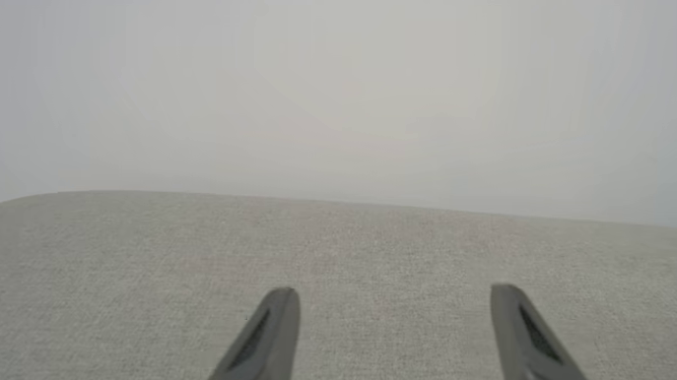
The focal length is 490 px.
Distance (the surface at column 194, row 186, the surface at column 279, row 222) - 27.6cm
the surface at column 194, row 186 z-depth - 65.2cm
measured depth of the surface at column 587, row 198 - 62.8cm
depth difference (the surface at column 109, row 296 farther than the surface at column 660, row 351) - 6.5cm
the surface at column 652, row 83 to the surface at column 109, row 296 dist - 62.1cm
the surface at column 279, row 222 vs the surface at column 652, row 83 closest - The surface at column 279, row 222
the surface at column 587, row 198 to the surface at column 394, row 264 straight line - 41.7cm
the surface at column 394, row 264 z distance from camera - 34.7cm
